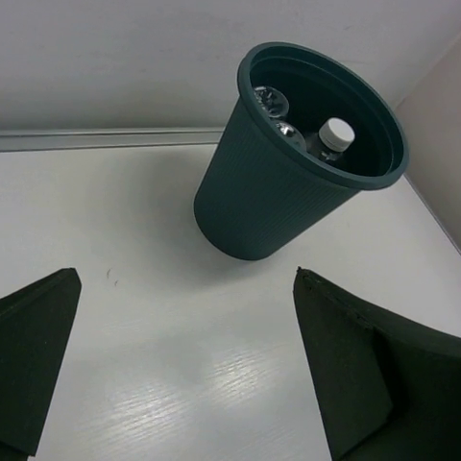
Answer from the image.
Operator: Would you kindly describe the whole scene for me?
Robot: A dark green bin holding clear plastic bottles, one with a white cap, stands on a pale, shiny surface near a light-coloured wall. Two dark gripper jaws reach in from the lower left and lower right of the view.
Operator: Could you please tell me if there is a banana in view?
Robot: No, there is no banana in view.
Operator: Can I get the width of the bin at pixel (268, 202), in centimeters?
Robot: 19.9 cm
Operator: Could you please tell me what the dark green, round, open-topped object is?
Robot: It is a bin.
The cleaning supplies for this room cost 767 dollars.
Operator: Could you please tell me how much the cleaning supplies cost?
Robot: 767 dollars
